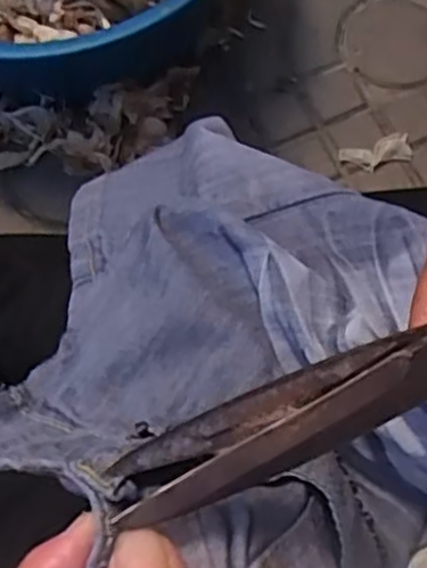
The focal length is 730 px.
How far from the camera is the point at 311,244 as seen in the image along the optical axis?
1.060ft

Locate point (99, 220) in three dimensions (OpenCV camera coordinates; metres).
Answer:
(-0.062, -0.035, 0.392)

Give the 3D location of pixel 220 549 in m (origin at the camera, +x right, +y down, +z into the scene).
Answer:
(0.002, 0.069, 0.195)

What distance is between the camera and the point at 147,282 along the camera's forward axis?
0.283 metres

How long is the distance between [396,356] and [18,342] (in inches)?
9.59

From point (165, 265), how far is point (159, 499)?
0.371 feet

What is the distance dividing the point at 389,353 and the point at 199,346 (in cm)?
8.4

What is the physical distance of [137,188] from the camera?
400mm

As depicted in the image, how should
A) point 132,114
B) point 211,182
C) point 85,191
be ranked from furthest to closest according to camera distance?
point 132,114, point 85,191, point 211,182

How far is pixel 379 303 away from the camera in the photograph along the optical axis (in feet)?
1.012

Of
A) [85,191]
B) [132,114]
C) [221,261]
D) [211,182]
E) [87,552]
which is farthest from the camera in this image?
[132,114]

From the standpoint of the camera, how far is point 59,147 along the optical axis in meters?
0.571

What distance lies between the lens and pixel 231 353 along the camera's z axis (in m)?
0.265

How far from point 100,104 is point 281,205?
294 mm

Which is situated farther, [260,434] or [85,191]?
[85,191]

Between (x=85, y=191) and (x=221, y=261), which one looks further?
(x=85, y=191)

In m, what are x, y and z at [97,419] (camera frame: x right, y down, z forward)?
(-0.039, 0.045, 0.248)

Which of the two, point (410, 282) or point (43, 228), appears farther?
point (43, 228)

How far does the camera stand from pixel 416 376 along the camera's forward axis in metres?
0.202

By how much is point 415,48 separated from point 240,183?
1.177 feet

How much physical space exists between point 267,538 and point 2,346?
0.229m

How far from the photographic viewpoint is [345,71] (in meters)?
0.625

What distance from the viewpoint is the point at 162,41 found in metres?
0.614
